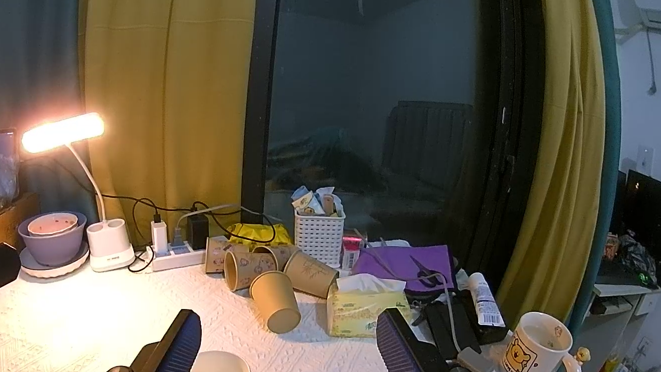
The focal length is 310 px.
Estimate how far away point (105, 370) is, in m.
0.323
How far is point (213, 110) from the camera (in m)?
0.554
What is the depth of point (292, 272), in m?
0.529
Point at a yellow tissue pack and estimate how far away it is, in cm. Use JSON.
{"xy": [352, 310], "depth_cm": 42.7}
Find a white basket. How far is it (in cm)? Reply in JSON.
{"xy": [319, 236], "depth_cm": 62.2}
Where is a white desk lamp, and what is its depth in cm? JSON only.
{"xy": [111, 247], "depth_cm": 58.4}
